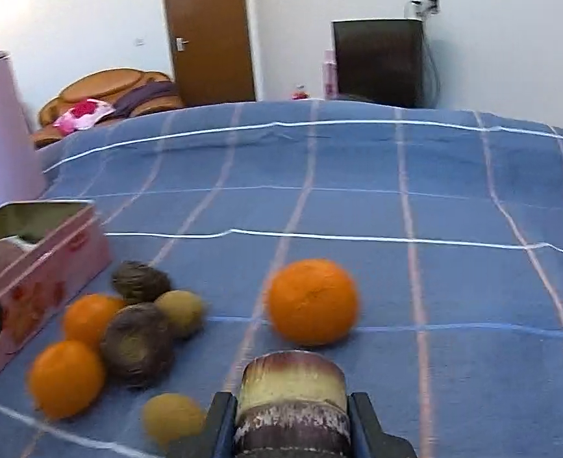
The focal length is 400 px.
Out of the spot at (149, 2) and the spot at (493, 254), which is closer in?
spot at (493, 254)
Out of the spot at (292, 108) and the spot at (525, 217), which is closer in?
spot at (525, 217)
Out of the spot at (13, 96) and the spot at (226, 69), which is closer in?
spot at (13, 96)
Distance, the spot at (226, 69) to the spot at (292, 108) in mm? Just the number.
4160
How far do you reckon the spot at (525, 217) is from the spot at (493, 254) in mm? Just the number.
83
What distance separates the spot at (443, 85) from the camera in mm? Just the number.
1521
